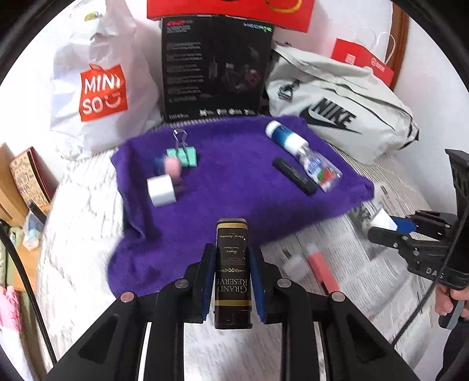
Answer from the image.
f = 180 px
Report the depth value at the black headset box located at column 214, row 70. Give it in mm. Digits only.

275

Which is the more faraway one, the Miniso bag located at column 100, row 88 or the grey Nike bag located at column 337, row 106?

grey Nike bag

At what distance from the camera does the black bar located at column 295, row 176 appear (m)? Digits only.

0.250

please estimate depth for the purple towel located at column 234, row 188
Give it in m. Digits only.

0.239

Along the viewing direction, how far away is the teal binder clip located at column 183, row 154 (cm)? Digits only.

24.7

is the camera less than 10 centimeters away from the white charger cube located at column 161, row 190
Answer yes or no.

no

